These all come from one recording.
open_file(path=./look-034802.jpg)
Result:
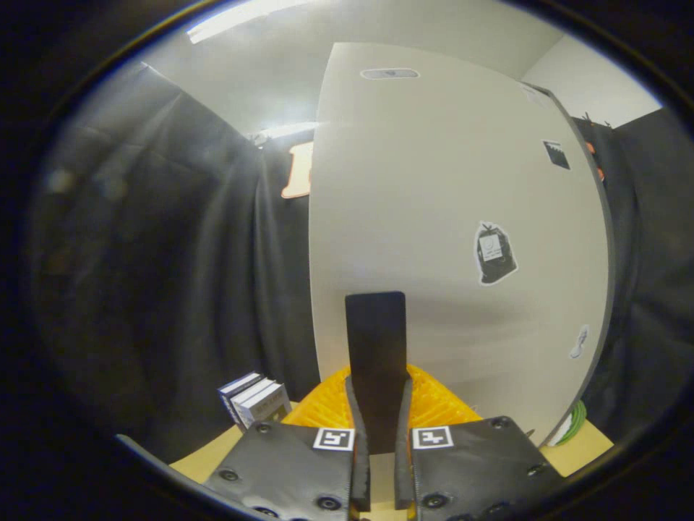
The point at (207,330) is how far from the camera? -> roughly 69.5 cm
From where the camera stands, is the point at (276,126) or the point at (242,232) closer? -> the point at (242,232)
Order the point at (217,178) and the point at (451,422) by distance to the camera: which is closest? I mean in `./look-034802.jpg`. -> the point at (451,422)
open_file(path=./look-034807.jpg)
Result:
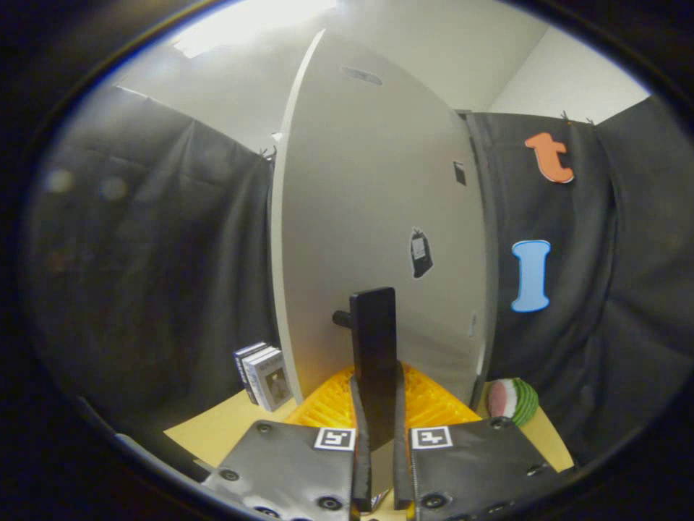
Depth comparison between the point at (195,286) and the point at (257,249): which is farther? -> the point at (257,249)
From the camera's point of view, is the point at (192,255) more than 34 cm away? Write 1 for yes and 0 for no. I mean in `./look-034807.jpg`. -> 1
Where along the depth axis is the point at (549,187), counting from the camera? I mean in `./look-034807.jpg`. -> roughly 56.9 cm
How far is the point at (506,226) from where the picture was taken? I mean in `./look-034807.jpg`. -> roughly 67.7 cm
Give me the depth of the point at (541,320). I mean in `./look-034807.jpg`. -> roughly 62.9 cm
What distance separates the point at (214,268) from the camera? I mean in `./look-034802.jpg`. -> roughly 77.1 cm
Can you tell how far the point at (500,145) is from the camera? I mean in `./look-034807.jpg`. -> roughly 63.9 cm
